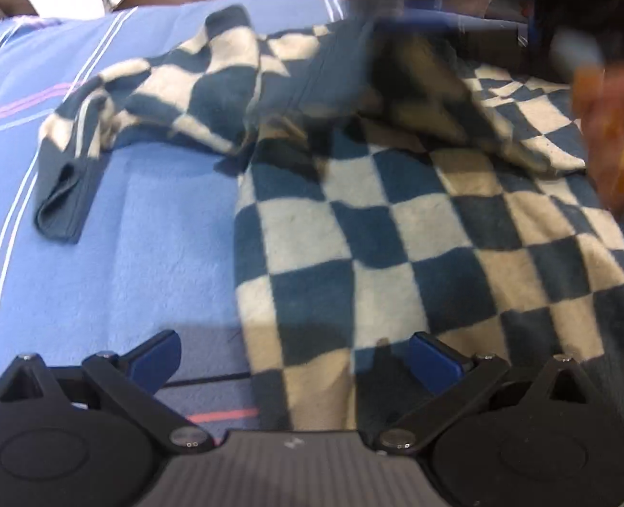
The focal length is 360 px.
[INFO] range to point (x=572, y=301): 20.0cm
[INFO] point-to-point distance point (x=161, y=10)–point (x=507, y=143): 47.9cm
[INFO] camera-to-point (x=161, y=10) distance: 39.1cm
[INFO] nearer item, point (x=17, y=60) vs point (x=377, y=307): Point (x=377, y=307)
[INFO] point (x=504, y=189) depth (from camera): 25.2cm
[INFO] point (x=572, y=301) to point (x=504, y=189) straight line: 10.4cm
